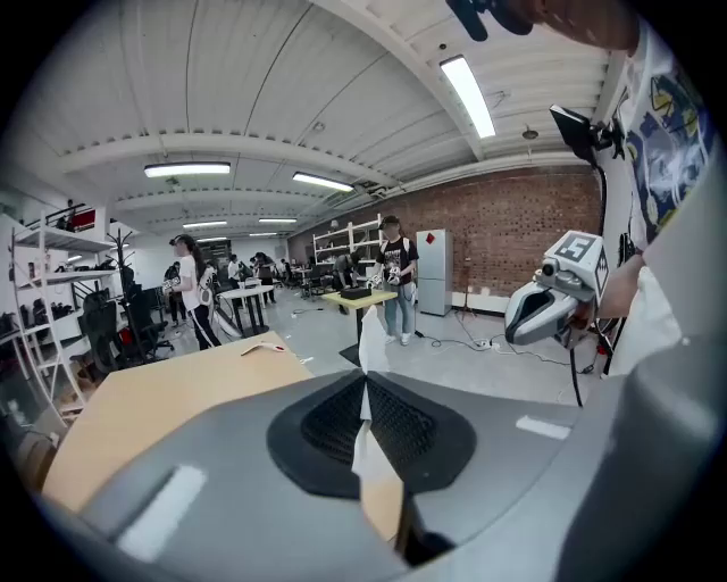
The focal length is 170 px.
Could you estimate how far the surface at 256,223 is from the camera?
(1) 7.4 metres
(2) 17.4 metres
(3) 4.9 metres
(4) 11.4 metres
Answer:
3
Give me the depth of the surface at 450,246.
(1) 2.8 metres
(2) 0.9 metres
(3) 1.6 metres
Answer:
1
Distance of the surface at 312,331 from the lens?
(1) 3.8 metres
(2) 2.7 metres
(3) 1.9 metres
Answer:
2
